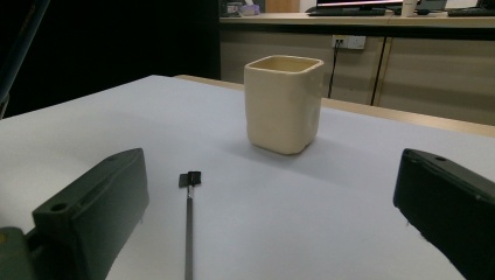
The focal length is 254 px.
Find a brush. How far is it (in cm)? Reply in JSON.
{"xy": [189, 222], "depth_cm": 23.8}
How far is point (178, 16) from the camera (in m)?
1.226
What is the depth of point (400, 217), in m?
0.234
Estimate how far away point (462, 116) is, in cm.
125.0
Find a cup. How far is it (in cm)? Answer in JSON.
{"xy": [282, 105], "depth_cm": 29.3}
